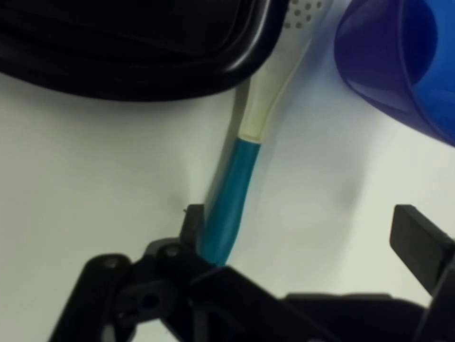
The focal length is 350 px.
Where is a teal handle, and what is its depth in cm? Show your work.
Location: (218, 234)
Edges: (216, 196), (243, 206)
Apparent size = sqrt((243 - 216)^2 + (206 - 196)^2) = 29 px
Physical size: about 1.5 cm
Depth = focal length * physical size / apparent size = 350 * 1.5 / 29 = 18.1 cm
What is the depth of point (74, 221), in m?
0.180
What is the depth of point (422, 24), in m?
0.167
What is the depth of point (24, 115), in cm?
16.5
